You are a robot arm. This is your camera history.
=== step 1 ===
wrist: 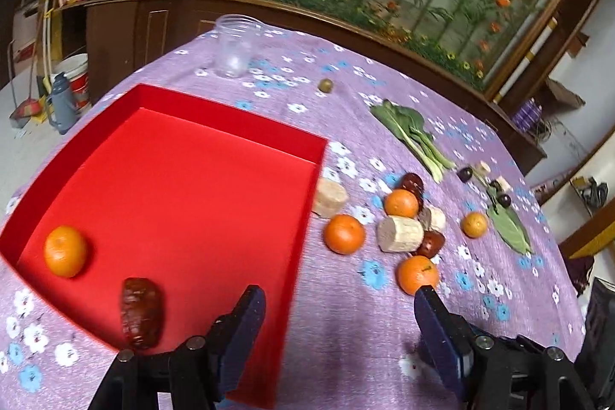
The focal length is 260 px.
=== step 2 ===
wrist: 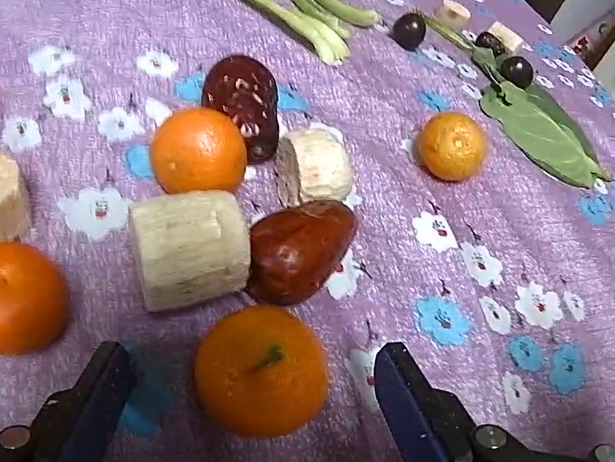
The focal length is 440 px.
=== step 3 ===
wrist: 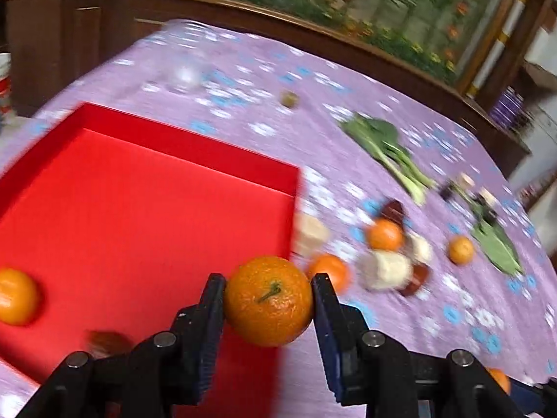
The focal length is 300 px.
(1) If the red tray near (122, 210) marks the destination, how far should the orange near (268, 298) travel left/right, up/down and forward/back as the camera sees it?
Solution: Left: 11.6cm, up: 2.8cm and forward: 11.4cm.
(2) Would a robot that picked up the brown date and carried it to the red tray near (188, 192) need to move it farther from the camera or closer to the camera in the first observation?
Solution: Farther.
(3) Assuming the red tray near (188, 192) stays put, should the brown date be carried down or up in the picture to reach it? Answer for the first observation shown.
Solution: Up.
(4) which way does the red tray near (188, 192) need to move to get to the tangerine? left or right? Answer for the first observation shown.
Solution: Right.
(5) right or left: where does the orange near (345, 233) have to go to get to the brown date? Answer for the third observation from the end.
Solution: Left.
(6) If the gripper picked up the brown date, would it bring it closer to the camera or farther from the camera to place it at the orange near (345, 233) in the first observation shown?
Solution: Farther.
